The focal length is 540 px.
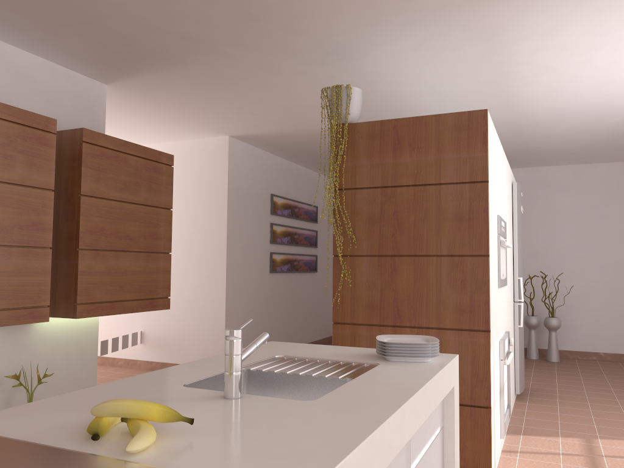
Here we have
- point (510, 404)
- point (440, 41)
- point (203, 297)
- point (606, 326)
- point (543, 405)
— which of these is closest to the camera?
point (440, 41)

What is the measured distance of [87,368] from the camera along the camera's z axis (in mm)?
3880

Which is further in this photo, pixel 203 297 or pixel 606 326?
pixel 606 326

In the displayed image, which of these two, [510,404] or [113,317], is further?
[113,317]

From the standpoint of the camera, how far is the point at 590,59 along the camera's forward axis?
3.52 m

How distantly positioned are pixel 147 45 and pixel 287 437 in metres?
2.96

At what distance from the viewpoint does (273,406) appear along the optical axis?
1.28 meters

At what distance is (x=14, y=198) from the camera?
2.96 meters

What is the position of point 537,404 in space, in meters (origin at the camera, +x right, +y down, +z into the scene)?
(1.89, 1.43, 4.54)

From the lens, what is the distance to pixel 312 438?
1.04 meters

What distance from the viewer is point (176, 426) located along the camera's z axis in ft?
3.64

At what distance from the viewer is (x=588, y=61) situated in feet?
11.6

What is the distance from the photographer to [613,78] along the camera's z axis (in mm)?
3872

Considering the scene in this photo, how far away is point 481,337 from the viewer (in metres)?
2.88

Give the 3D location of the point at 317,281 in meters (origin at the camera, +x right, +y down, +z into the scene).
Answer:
(0.08, 0.69, 7.75)

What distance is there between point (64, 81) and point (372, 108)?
94.3 inches

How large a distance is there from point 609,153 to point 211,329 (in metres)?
4.97

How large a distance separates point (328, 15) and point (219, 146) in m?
2.97

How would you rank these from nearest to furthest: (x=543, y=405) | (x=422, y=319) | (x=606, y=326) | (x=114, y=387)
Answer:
(x=114, y=387), (x=422, y=319), (x=543, y=405), (x=606, y=326)

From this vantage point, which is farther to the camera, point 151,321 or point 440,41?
point 151,321

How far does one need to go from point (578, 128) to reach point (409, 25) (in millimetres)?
2975

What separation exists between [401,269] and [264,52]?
1.63 metres

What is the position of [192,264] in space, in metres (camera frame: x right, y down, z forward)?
(-1.26, 0.32, 5.73)
